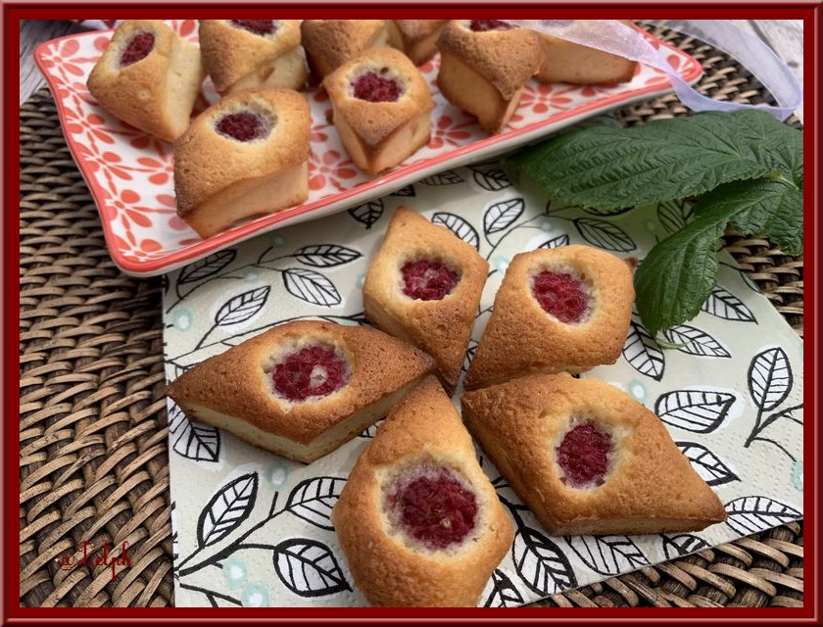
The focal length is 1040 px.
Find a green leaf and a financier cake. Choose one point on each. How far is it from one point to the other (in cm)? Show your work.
Green leaf: at (663, 160), depth ≈ 31.0 cm
Financier cake: at (301, 385), depth ≈ 27.2 cm
Difference in the image plane ≈ 12.2 cm
Depth difference = 31.0 - 27.2 = 3.8 cm
Distance = √(difference in the image plane² + depth difference²) = √(12.2² + 3.8²) = 12.8 cm
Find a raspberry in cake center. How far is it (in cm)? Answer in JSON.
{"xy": [432, 506], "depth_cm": 25.0}
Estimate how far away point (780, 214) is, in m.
0.30
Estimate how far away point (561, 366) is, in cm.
28.0
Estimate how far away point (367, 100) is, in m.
0.33
